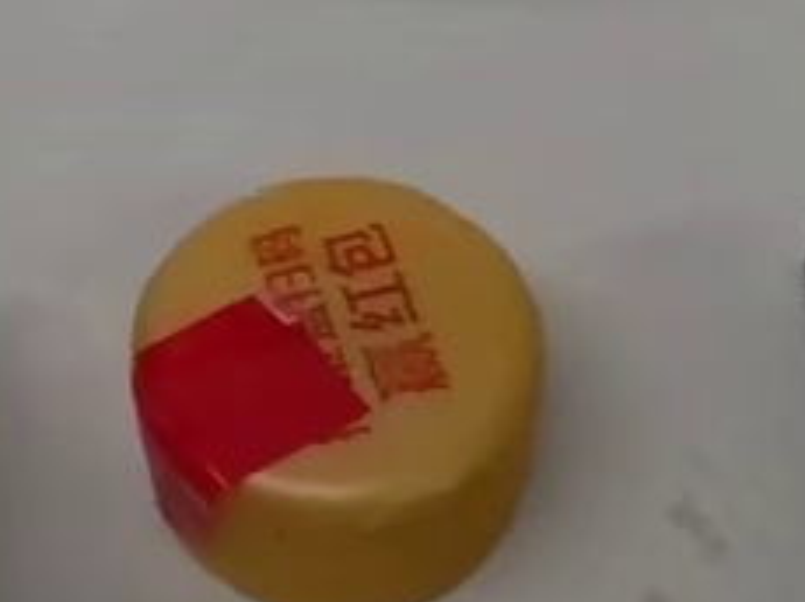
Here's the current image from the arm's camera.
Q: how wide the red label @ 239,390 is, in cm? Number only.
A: 1.3
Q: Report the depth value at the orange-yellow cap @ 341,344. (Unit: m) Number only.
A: 0.091
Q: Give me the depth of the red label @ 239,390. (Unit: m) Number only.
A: 0.089
